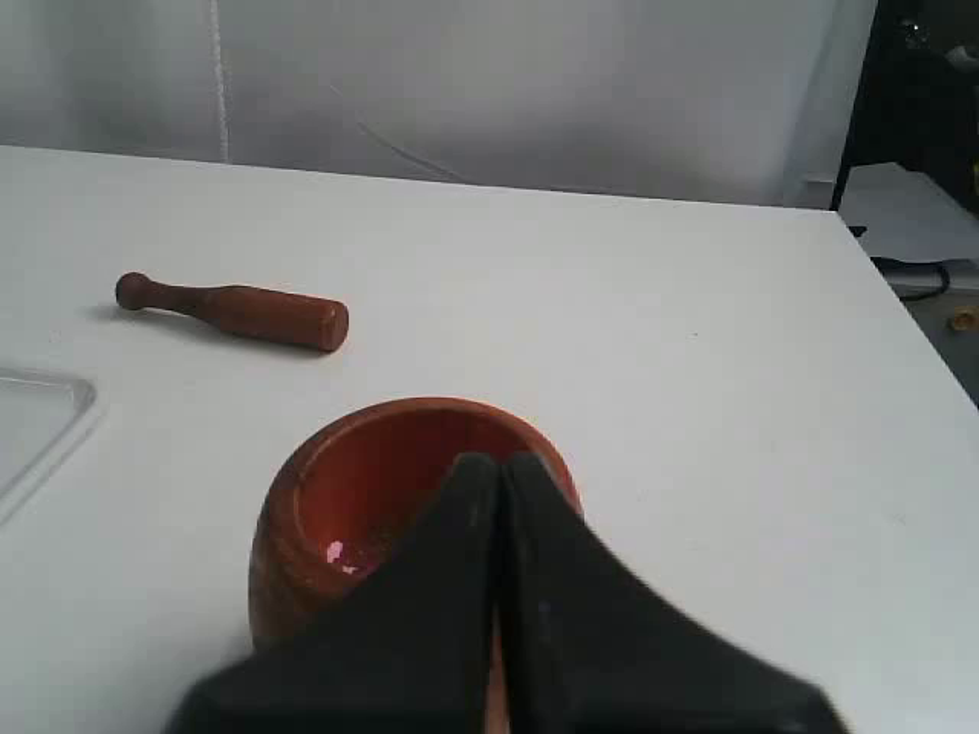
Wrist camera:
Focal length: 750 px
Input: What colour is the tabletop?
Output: White
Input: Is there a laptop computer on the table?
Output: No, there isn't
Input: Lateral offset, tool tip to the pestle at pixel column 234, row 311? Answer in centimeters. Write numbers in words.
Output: Left: fifteen centimetres
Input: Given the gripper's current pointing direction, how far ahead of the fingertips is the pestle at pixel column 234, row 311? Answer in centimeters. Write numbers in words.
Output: Thirty-four centimetres
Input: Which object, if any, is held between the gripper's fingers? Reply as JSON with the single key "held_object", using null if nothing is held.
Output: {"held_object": null}
